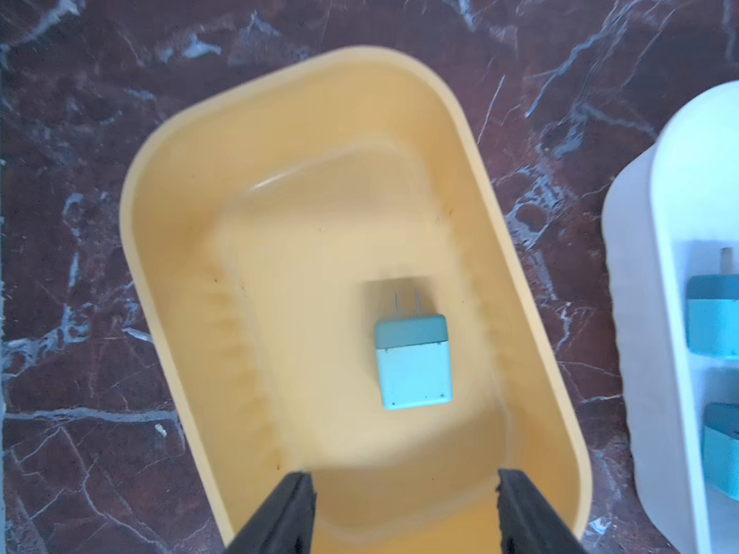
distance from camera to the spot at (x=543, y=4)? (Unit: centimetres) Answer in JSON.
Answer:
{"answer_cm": 22.6}
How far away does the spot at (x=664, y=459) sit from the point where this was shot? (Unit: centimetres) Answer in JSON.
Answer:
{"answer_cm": 15.8}
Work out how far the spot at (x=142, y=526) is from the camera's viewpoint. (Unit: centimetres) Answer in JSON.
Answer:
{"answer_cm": 23.0}
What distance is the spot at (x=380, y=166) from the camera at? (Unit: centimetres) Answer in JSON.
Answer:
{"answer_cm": 22.5}
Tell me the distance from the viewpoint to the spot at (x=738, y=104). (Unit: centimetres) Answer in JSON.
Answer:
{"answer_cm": 16.0}
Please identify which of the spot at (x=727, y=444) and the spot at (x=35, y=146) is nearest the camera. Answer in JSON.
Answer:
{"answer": "spot at (x=727, y=444)"}
